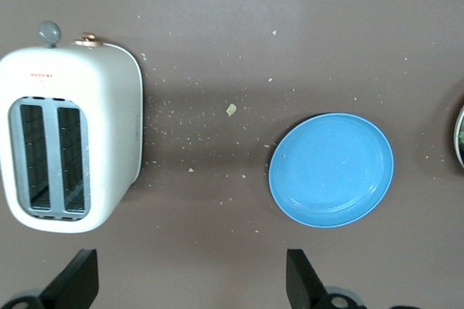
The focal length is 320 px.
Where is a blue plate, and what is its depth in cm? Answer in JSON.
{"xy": [331, 166], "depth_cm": 53.0}
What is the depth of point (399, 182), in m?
0.542
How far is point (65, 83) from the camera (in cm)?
33.7
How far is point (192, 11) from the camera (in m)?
0.468
